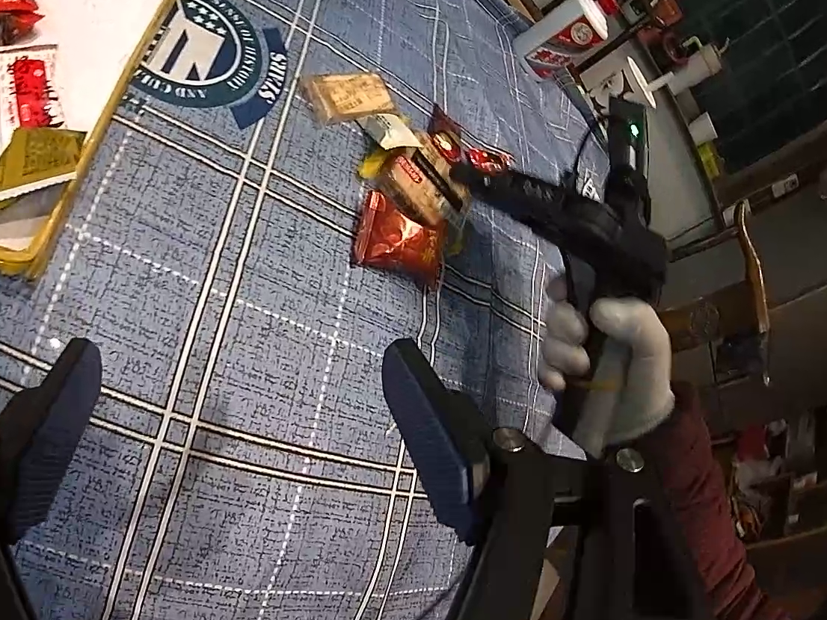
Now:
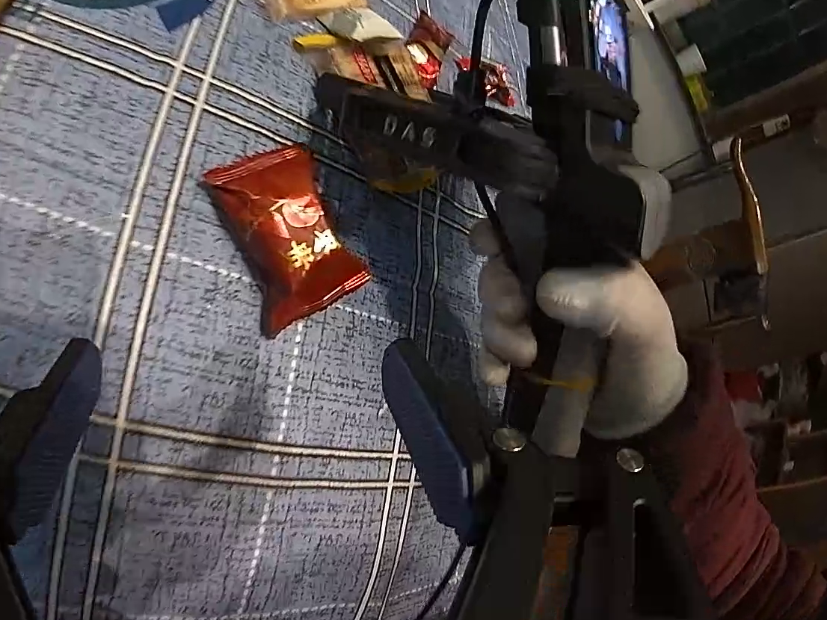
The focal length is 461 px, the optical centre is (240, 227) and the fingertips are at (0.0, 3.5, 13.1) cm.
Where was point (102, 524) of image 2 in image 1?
[171, 499]
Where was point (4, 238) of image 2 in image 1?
[118, 279]
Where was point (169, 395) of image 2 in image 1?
[231, 403]
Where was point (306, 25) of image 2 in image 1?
[345, 126]
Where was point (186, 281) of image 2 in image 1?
[249, 321]
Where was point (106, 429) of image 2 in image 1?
[183, 425]
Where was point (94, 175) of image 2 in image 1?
[186, 238]
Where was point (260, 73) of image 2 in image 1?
[307, 166]
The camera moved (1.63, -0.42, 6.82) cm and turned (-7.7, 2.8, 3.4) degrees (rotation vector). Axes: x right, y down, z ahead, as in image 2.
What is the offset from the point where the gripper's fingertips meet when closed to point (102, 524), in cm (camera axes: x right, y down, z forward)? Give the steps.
Same point in image 1: (171, 499)
Lens distortion: too large to triangulate
Depth by eye ≈ 14.3 cm
Right of the camera ≈ -5.3 cm
Down from the camera ≈ 11.3 cm
Offset = (right, down, depth) - fingertips = (-5.3, 11.3, 14.3) - (0.0, 3.5, 13.1) = (-5.3, 7.8, 1.2) cm
Between the fingers? no
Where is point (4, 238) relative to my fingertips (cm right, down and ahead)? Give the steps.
Same point in image 1: (118, 279)
Lens distortion: too large to triangulate
Depth by eye ≈ 15.5 cm
Right of the camera ≈ -8.7 cm
Down from the camera ≈ 0.4 cm
Offset = (right, down, depth) - fingertips = (-8.7, 0.4, 15.5) - (0.0, 3.5, 13.1) = (-8.7, -3.1, 2.4) cm
Between the fingers? no
